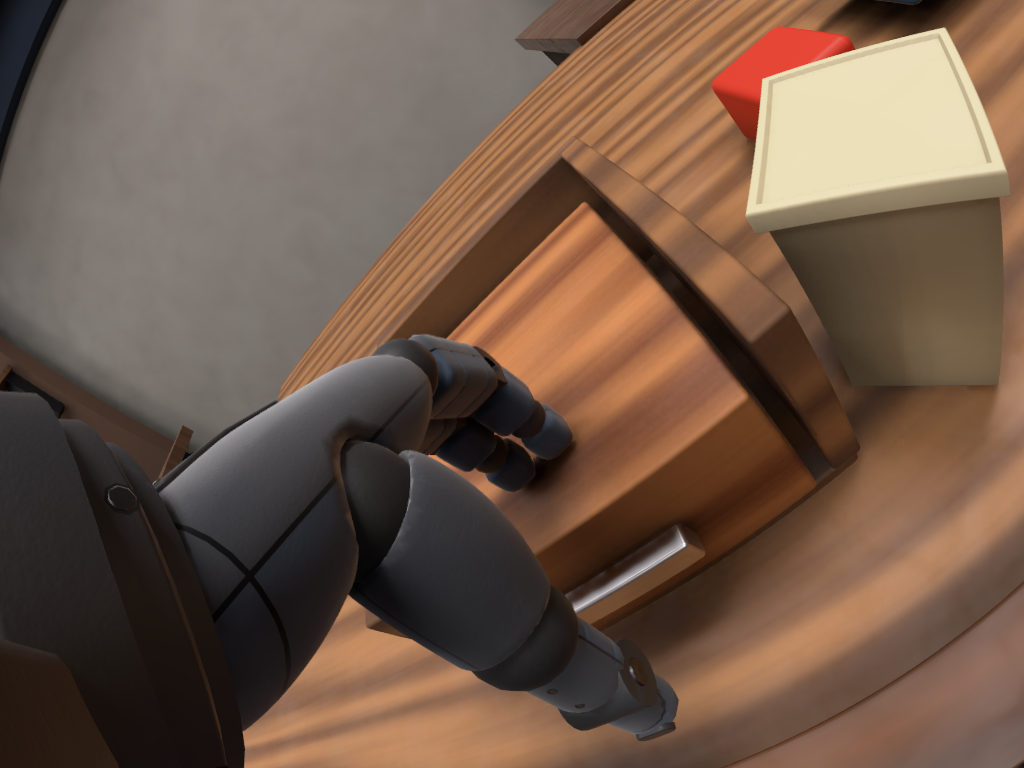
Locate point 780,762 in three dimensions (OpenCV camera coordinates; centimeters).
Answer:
(8.6, 12.2, 11.2)

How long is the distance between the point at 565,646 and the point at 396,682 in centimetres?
31.9

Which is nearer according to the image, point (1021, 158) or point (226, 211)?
point (1021, 158)

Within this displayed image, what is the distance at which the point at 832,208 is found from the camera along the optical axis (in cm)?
11.4

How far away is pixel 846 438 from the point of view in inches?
6.58

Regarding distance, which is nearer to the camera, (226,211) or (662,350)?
(662,350)

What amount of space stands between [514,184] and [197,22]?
1803 mm

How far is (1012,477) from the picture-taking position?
121mm

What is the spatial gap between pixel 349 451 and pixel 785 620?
19.1 cm

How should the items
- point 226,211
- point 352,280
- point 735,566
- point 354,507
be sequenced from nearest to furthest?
point 354,507 < point 735,566 < point 226,211 < point 352,280

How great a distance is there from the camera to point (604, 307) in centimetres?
20.6

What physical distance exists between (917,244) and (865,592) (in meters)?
0.132

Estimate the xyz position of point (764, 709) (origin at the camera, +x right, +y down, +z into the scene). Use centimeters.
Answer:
(10.3, 13.3, 15.5)

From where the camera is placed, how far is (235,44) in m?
1.418

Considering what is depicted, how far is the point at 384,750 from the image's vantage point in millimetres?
294

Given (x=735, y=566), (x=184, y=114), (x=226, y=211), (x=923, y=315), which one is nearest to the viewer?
(x=923, y=315)

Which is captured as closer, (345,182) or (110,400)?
(345,182)

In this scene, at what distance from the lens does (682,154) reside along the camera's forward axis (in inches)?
15.23

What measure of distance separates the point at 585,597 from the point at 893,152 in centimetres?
18.5

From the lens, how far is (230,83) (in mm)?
1512

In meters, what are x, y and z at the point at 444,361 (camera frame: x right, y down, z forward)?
(-0.017, -0.006, 0.125)

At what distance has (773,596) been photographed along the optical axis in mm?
180

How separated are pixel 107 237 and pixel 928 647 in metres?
2.739
